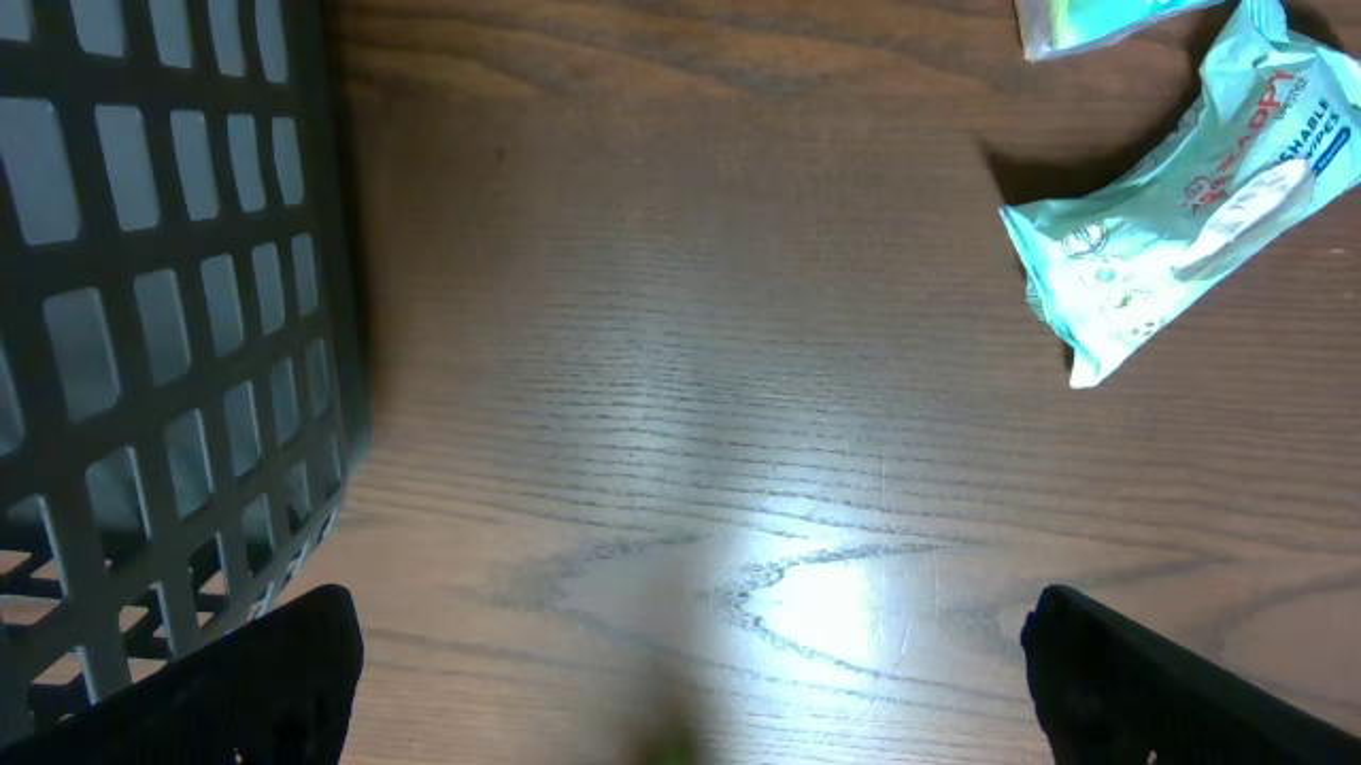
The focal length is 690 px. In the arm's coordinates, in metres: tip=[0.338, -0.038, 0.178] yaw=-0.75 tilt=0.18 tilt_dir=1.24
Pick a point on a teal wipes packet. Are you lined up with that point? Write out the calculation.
Teal wipes packet: at (1128, 251)
Where the gripper would land: (718, 332)
Gap right in the picture ≈ 0.129 m
Gap up in the picture ≈ 0.039 m
Picture right, in the arm's axes = (cos(yaw), sin(yaw)) = (cos(-0.75), sin(-0.75)) = (0.732, -0.682)
Picture up, in the arm's axes = (-sin(yaw), cos(yaw)) = (0.682, 0.732)
Move = gap right × picture right + gap up × picture up = 0.129 × (0.732, -0.682) + 0.039 × (0.682, 0.732) = (0.121, -0.059) m
New position = tip + move = (0.338, -0.038) + (0.121, -0.059) = (0.459, -0.097) m
Length of the move = √(0.121² + (-0.059)²) = 0.135 m
Lined up (within 0.02 m)? 0.135 ≥ 0.02, so no
